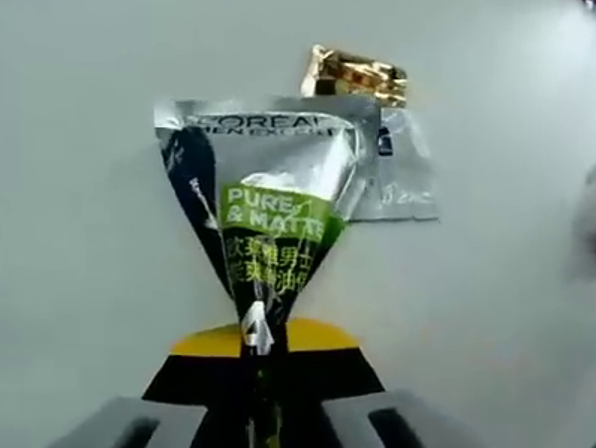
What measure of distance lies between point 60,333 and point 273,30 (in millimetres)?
224

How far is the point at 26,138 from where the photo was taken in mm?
142

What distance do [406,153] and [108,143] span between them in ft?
0.539

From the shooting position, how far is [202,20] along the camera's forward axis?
0.611 feet

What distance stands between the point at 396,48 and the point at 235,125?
144mm

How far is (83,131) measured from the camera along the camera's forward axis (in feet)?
0.486

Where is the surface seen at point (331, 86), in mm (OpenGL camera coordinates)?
(21, 79, -172)

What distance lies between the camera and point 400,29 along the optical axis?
20.3cm

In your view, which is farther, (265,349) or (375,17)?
(375,17)

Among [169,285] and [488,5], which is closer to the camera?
[169,285]

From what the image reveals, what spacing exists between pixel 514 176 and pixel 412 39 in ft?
0.408

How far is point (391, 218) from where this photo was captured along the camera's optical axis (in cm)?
15.0

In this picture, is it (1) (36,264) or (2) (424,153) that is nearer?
(1) (36,264)

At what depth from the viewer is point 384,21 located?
204 millimetres

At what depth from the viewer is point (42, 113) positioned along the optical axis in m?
0.149

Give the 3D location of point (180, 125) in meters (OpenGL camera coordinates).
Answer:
(-0.051, 0.043, -0.126)

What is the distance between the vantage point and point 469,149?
6.75 inches

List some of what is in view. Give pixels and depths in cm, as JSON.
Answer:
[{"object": "round white table", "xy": [23, 161], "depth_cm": 13.7}, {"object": "silver-and-green foil sachet", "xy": [271, 206], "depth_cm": 11.4}, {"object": "small gold foil packet", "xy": [357, 77], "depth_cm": 17.6}]
